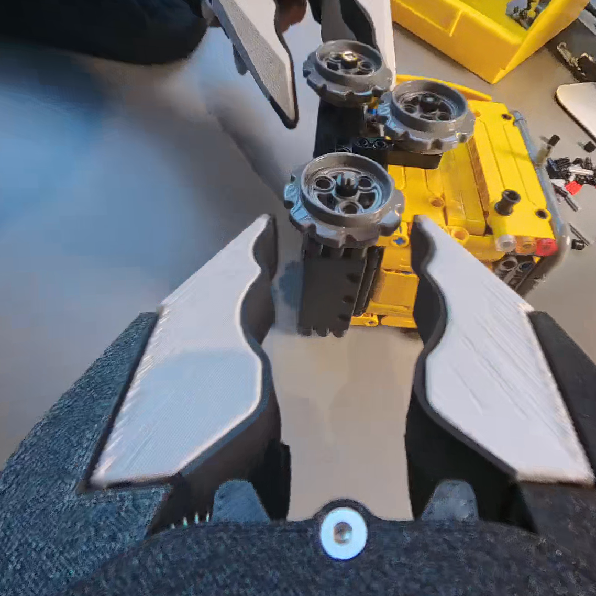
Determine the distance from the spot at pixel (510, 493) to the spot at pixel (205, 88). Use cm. Roughly 32 centimeters
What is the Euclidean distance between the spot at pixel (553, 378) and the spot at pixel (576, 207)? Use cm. Roughly 30 centimeters
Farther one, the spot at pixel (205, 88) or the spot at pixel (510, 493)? The spot at pixel (205, 88)
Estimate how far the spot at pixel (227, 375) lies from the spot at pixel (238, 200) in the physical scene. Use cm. Roughly 20 centimeters
